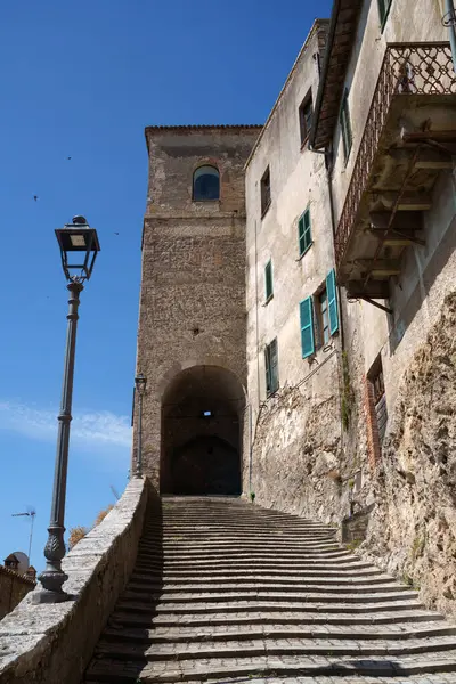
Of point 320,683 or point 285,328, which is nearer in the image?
point 320,683

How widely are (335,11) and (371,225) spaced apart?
19.5 feet

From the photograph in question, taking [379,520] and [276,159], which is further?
[276,159]

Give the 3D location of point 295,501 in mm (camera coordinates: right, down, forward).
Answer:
(1579, 3701, 14555)

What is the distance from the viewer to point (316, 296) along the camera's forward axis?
49.4 ft

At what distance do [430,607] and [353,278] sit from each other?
4742mm

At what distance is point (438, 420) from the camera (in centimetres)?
734

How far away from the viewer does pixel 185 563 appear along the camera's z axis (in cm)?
888

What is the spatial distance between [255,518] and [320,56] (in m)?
11.7

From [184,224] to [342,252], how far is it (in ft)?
46.3

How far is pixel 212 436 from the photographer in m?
23.3

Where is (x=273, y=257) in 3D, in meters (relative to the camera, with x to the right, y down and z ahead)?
(1.35, -2.54, 18.72)

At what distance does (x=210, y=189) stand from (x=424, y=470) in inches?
699

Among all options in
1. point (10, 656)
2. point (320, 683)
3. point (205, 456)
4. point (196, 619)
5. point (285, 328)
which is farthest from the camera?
point (205, 456)

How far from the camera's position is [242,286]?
21594 mm

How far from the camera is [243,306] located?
69.6 feet

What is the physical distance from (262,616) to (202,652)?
1.18m

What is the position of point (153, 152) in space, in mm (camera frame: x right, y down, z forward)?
(-2875, -7308, 24078)

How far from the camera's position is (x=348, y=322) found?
13.0 m

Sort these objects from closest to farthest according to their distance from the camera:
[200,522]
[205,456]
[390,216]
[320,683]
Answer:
1. [320,683]
2. [390,216]
3. [200,522]
4. [205,456]

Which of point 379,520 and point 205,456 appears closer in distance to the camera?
point 379,520

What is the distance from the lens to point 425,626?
6539 millimetres

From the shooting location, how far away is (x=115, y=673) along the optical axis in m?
5.06
